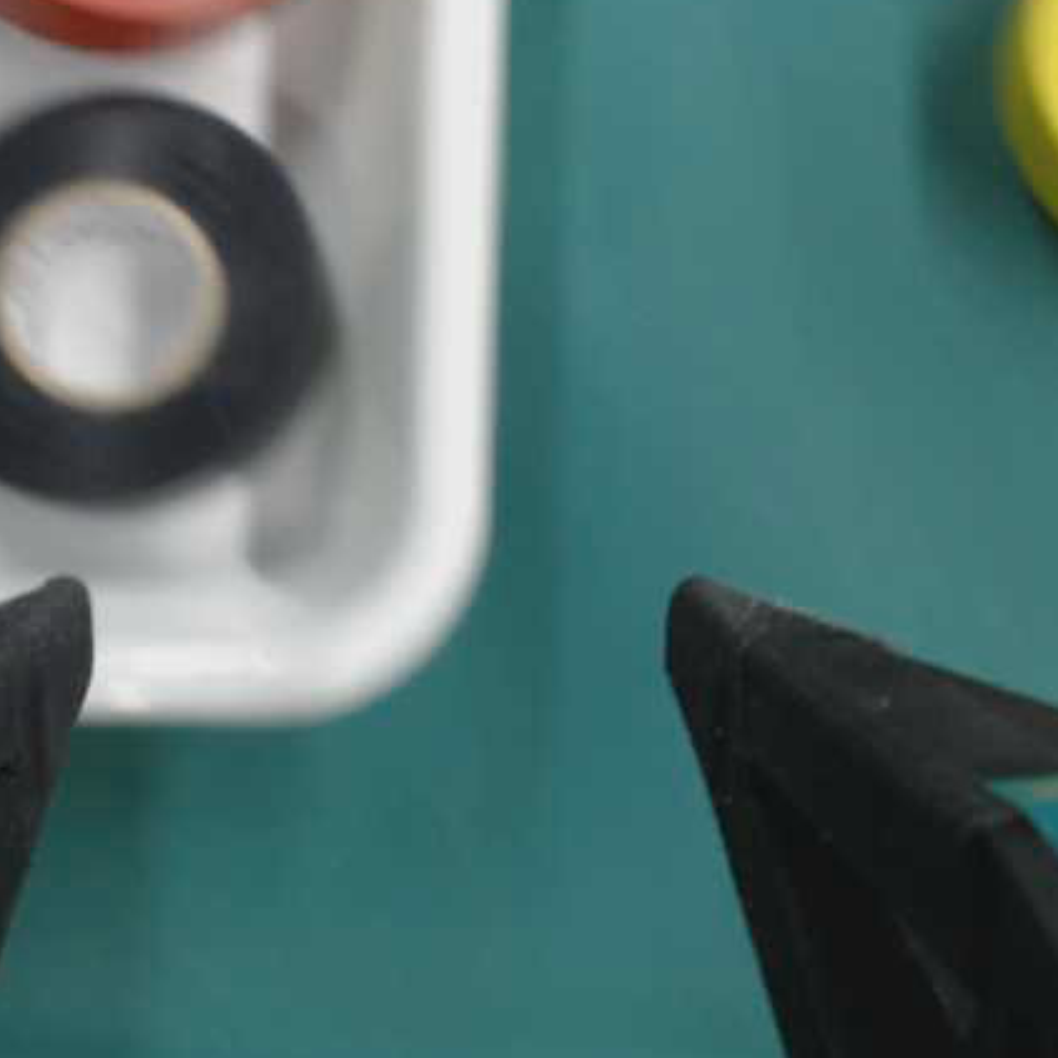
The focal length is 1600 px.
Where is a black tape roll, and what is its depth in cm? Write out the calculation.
Pixel: (164, 159)
Endpoints: (45, 114), (168, 483)
Size in pixels = sqrt((168 - 45)^2 + (483 - 114)^2) = 389 px
Physical size: about 6.4 cm
Depth = focal length * physical size / size in pixels = 1600 * 6.4 / 389 = 26.3 cm
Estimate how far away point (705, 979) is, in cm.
25.9
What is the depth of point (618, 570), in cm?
26.6
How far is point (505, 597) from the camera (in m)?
0.27
